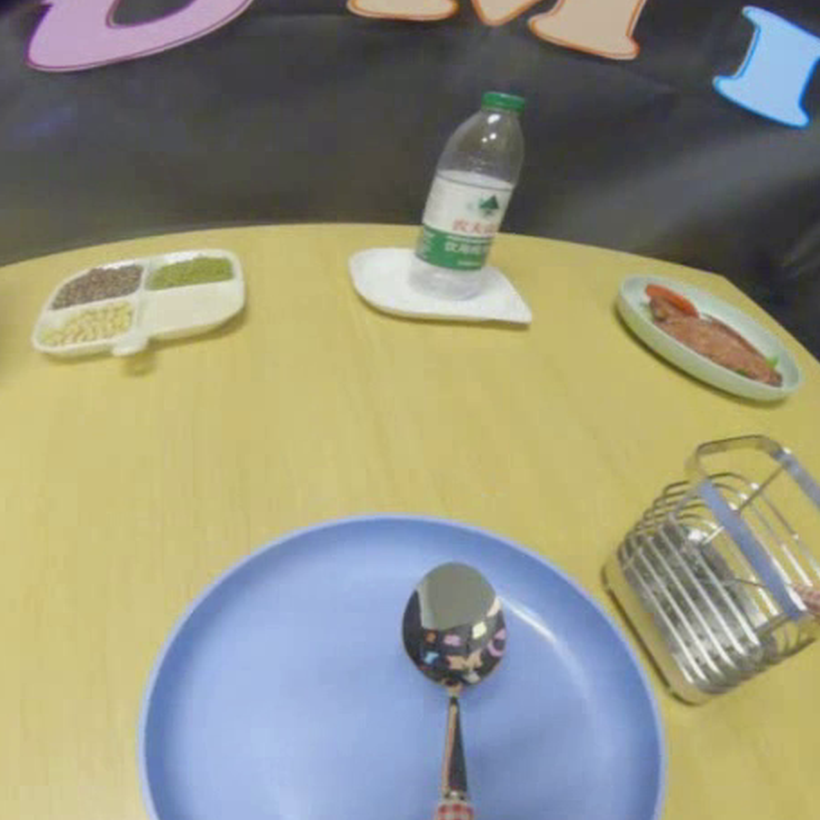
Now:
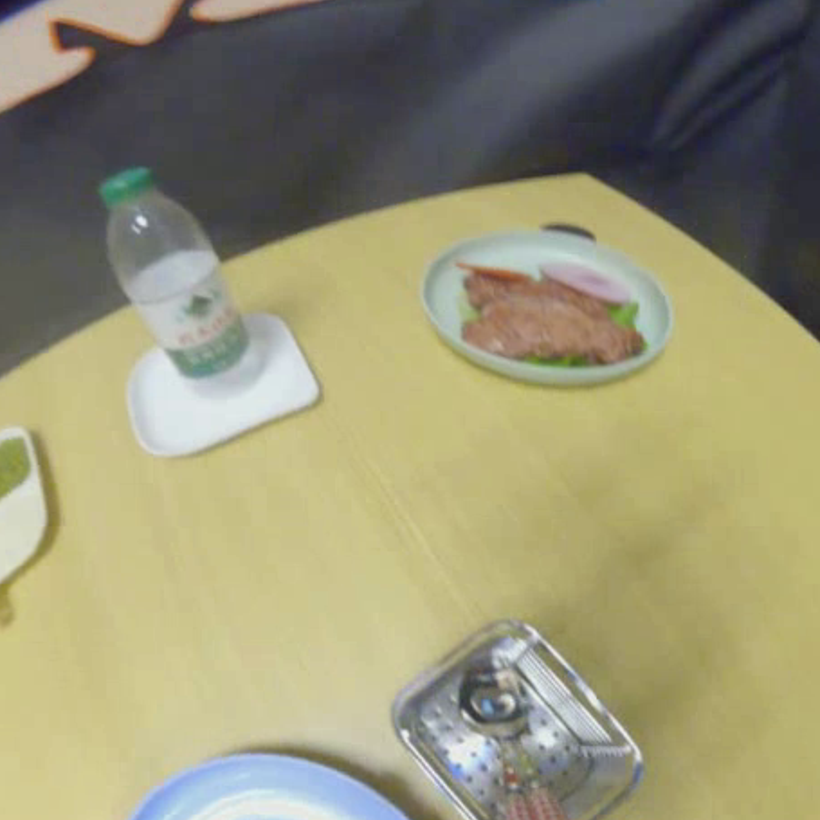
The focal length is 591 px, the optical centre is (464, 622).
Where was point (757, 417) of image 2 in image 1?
out of view
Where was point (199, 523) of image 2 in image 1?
[398, 363]
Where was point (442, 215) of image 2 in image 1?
[620, 260]
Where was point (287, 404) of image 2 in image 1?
[500, 317]
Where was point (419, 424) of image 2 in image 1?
[607, 371]
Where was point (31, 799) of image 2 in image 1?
[49, 541]
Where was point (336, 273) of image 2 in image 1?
[540, 264]
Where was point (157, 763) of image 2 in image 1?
[268, 533]
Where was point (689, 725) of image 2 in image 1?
[819, 652]
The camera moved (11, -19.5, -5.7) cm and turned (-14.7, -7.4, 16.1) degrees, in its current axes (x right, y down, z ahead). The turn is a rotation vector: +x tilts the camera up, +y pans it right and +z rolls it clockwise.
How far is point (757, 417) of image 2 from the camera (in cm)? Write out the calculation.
Same point in image 1: out of view, so can't triangulate
Depth by eye ≈ 39.7 cm
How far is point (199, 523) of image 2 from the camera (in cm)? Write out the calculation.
Same point in image 1: (398, 363)
Lens distortion: too large to triangulate
Depth by eye ≈ 36.4 cm
